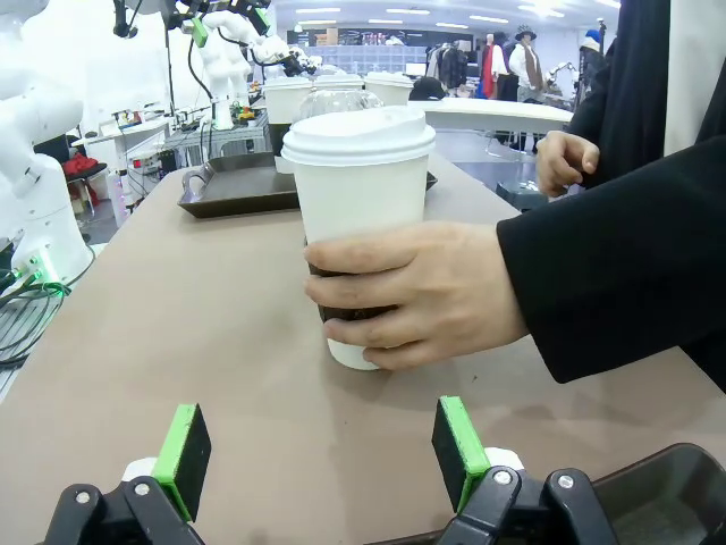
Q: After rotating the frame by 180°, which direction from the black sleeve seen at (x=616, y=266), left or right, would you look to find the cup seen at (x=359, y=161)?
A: right
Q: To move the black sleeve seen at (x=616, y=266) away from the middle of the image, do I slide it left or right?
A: right
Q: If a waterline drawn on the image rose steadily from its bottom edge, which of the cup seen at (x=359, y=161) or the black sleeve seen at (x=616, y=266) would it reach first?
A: the black sleeve
